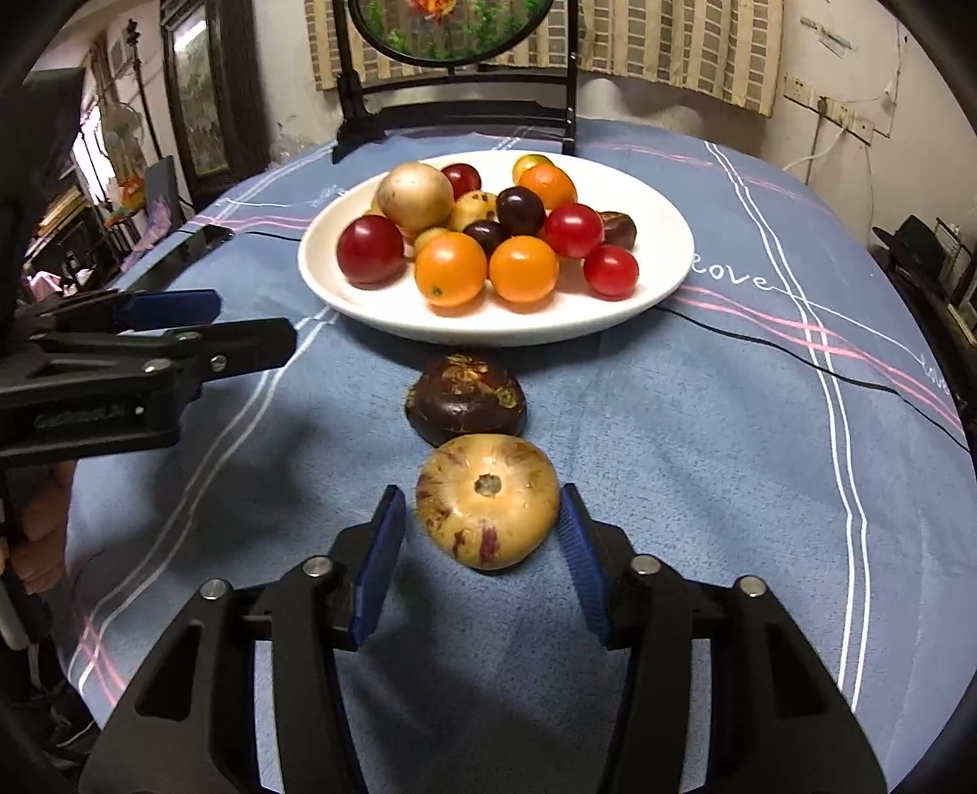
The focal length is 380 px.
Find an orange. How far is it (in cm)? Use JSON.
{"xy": [449, 269], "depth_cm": 17.4}
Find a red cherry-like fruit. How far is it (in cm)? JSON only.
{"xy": [371, 244], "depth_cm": 19.3}
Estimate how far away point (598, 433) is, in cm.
14.6
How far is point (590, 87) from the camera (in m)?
0.77
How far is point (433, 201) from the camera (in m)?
0.19
